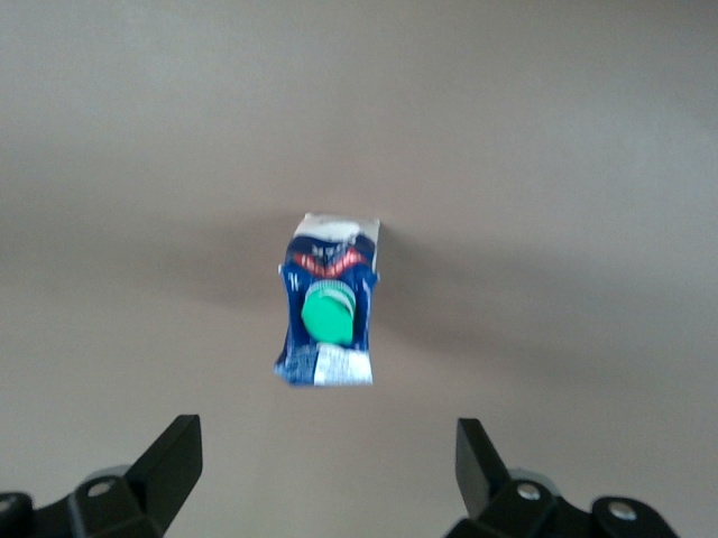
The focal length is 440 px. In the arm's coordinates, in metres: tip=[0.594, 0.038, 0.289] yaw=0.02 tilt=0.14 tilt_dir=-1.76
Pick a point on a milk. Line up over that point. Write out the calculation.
Milk: pixel (328, 302)
Going straight down, the gripper lands at: (345, 335)
Gap right in the image: about -0.010 m
Gap up in the image: about 0.020 m
Image right, in the arm's axes = (cos(yaw), sin(yaw)) = (cos(0.02), sin(0.02)) = (1.000, 0.020)
Image up, in the arm's axes = (-sin(yaw), cos(yaw)) = (-0.020, 1.000)
Move = gap right * image right + gap up * image up = -0.010 * (1.000, 0.020) + 0.020 * (-0.020, 1.000) = (-0.010, 0.020) m
New position = tip + move = (0.594, 0.038) + (-0.010, 0.020) = (0.584, 0.058) m
Distance to move = sqrt((-0.010)^2 + 0.020^2) = 0.022 m
Lined up to begin with (within 0.02 m)? 0.022 >= 0.02, so no
